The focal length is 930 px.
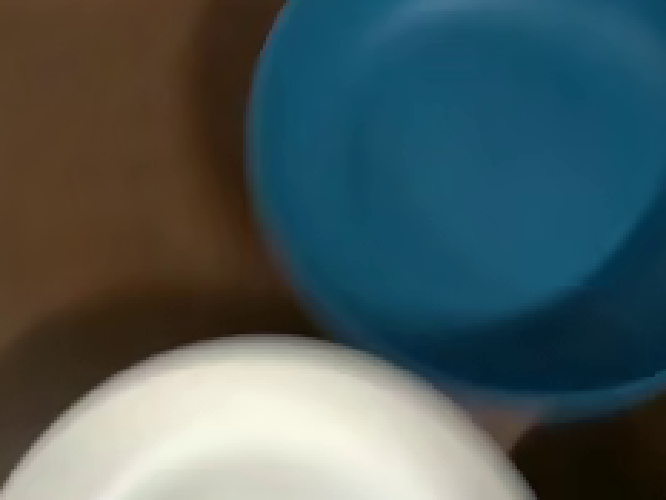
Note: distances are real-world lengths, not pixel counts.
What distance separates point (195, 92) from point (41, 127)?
0.07 meters

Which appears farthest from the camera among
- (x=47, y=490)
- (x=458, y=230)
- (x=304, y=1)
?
(x=458, y=230)

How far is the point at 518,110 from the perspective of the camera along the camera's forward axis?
40.1 cm

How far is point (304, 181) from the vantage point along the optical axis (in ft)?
1.22

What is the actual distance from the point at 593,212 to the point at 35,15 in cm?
25.2

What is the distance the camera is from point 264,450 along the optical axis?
0.35m

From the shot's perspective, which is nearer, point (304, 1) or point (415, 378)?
point (415, 378)

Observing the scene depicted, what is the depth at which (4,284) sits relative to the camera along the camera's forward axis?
0.37 meters

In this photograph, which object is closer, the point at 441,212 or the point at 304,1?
the point at 304,1

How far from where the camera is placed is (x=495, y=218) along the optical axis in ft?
1.28

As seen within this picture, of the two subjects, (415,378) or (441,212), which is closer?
(415,378)

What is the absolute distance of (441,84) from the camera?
40.1 centimetres

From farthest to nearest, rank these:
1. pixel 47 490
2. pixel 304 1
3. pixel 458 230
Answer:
pixel 458 230 → pixel 304 1 → pixel 47 490

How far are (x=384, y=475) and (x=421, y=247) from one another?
0.09 meters

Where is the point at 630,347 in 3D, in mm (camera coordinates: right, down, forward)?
(112, 37, 367)

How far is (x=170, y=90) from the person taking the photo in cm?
39.2

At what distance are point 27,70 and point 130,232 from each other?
0.09m

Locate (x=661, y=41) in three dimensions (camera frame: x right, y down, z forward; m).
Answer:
(0.134, -0.086, 0.396)

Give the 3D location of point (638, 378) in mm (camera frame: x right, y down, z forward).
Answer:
(107, 45, 340)

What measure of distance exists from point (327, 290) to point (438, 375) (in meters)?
0.05

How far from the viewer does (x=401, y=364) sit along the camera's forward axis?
355mm

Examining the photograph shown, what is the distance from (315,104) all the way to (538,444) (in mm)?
161

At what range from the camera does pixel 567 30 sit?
407 millimetres
